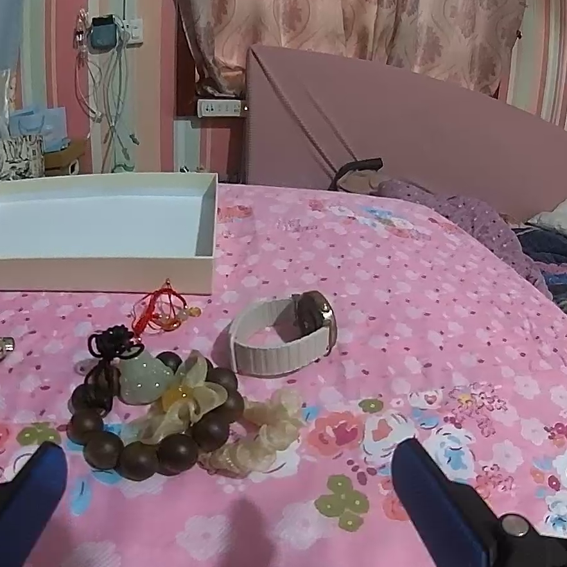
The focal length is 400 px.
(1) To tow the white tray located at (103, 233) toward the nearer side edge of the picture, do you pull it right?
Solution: no
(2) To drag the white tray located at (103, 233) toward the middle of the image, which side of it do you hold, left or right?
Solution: right
